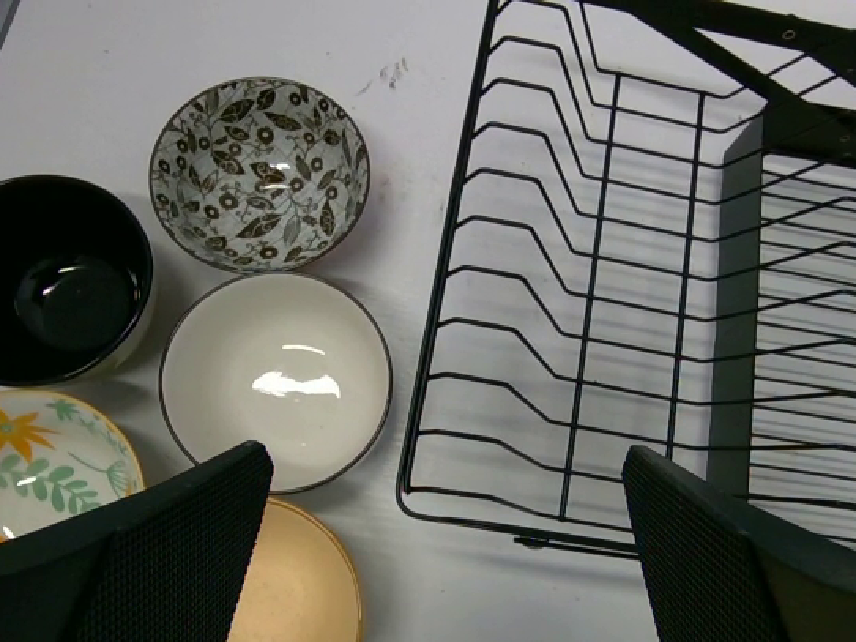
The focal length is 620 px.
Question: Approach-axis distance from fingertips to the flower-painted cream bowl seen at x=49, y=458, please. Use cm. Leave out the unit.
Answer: 10

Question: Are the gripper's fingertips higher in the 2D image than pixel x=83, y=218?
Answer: no

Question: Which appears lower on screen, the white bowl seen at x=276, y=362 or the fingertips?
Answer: the fingertips

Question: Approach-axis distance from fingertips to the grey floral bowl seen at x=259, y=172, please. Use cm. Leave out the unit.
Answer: 26

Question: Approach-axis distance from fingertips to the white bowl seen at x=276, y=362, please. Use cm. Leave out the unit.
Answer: 15

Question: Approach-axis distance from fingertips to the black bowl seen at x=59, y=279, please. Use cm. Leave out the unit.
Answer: 19

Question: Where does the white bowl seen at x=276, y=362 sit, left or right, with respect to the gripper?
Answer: left

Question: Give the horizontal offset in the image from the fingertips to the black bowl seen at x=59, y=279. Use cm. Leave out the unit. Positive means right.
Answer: -23

